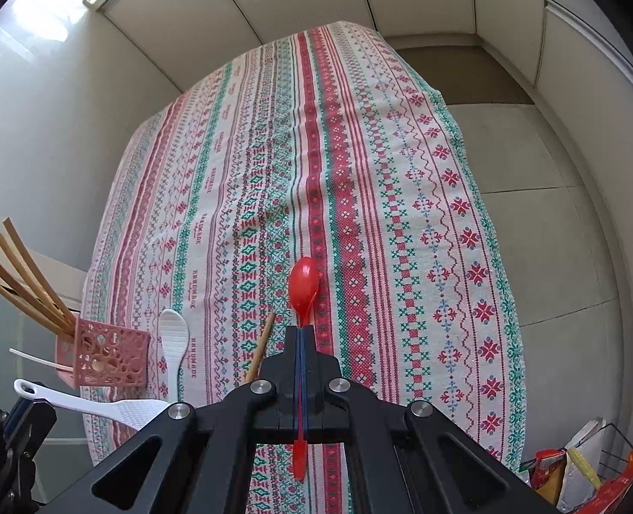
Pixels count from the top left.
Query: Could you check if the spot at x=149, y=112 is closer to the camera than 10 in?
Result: no
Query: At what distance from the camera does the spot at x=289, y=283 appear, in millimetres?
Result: 212 mm
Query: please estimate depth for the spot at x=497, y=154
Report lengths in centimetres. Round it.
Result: 51 cm
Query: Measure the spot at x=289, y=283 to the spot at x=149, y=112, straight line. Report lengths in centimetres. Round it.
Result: 90 cm
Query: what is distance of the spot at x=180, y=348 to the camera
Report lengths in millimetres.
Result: 232 mm
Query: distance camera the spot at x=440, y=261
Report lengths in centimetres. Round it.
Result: 18 cm
